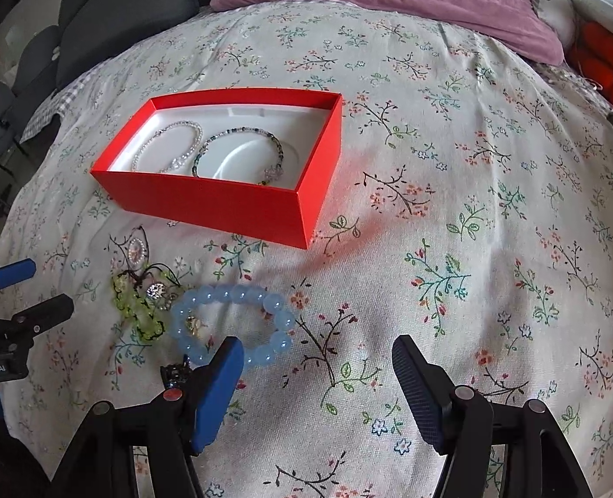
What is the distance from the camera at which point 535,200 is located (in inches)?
6.61

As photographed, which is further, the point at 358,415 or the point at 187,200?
the point at 187,200

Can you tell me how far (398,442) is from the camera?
0.107 m

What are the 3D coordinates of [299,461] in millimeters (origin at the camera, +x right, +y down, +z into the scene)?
(-5, 107, 105)

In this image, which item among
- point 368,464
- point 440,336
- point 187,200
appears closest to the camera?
point 368,464

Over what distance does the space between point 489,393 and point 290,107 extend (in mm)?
227

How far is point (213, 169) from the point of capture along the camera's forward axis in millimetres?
165

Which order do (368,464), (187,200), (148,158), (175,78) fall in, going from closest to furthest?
(368,464) → (187,200) → (148,158) → (175,78)

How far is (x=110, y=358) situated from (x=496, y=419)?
0.719 feet

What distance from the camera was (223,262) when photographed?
168 mm

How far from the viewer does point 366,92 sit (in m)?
0.232

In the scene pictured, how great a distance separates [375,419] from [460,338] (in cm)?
6.8

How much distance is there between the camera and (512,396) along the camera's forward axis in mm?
105

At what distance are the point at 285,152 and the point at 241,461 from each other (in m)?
0.183

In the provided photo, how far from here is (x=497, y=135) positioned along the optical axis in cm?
19.8

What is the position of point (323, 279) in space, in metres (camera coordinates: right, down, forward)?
(0.010, 0.017, 0.153)

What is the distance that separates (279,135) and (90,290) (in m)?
0.194

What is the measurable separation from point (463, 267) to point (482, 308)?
2.8 cm

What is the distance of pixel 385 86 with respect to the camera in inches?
9.28

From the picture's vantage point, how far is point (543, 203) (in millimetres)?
166

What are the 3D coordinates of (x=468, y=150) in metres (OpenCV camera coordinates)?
(0.139, -0.090, 0.194)

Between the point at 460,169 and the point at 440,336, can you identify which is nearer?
the point at 440,336
